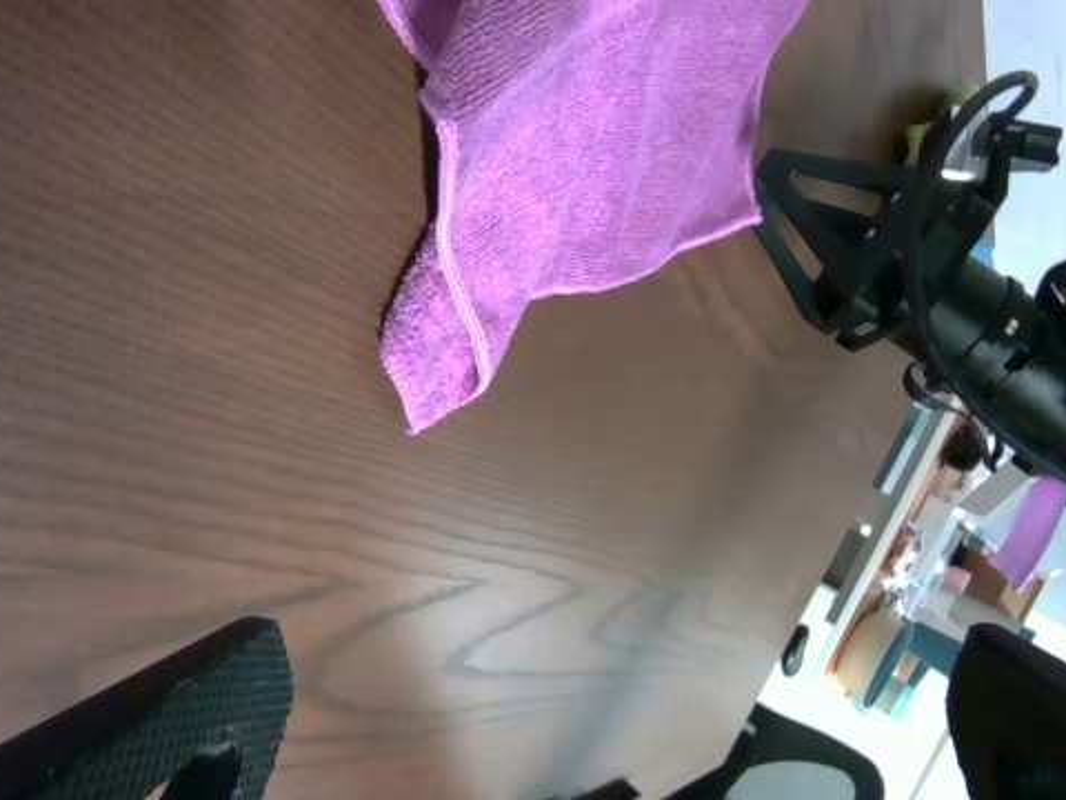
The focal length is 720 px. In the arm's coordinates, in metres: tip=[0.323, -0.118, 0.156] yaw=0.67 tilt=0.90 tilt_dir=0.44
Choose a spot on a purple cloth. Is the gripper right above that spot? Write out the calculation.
Purple cloth: pixel (589, 96)
Where the gripper would land: (90, 280)
Offset right in the image ≈ 0.174 m
Offset up in the image ≈ 0.015 m
Image right, in the arm's axes = (cos(yaw), sin(yaw)) = (cos(0.67), sin(0.67)) = (0.784, 0.621)
Image up, in the arm's axes = (-sin(yaw), cos(yaw)) = (-0.621, 0.784)
Move = offset right · image right + offset up · image up = 0.174 · (0.784, 0.621) + 0.015 · (-0.621, 0.784) = (0.127, 0.120) m
Target = tip + move = (0.323, -0.118) + (0.127, 0.120) = (0.450, 0.002) m
Length of the move = √(0.127² + 0.120²) = 0.175 m
Lined up (within 0.02 m)? 0.175 ≥ 0.02, so no
